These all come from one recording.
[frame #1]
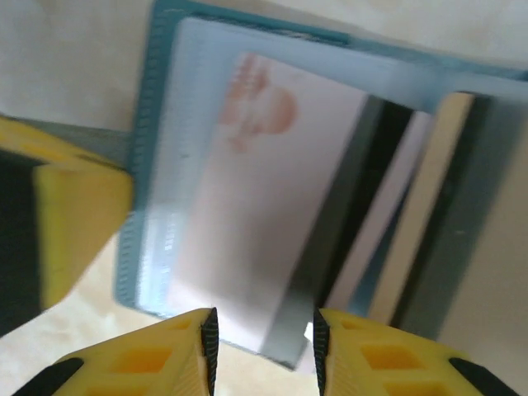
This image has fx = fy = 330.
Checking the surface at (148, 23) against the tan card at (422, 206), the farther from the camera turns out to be the surface at (148, 23).
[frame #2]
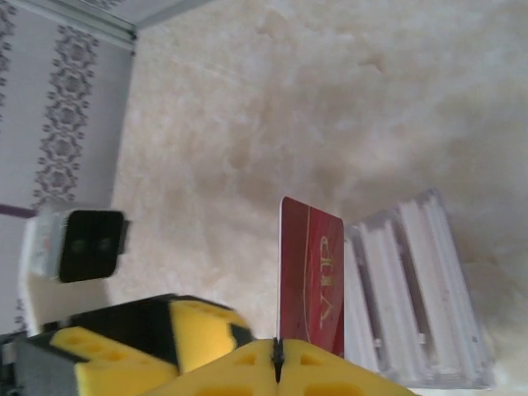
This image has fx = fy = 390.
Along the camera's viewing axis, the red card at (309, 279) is 0.109 meters out.
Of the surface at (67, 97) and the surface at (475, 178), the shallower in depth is the surface at (475, 178).
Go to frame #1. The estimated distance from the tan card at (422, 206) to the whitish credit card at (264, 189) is 0.043 meters.
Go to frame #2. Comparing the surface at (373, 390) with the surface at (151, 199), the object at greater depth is the surface at (151, 199).
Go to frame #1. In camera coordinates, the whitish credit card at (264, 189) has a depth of 0.097 meters.
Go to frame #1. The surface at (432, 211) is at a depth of 0.083 meters.
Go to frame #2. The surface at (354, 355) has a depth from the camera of 0.234 meters.
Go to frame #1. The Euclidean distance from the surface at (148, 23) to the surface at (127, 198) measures 0.059 meters.
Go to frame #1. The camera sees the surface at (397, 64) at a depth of 0.082 meters.
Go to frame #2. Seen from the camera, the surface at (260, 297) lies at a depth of 0.387 meters.
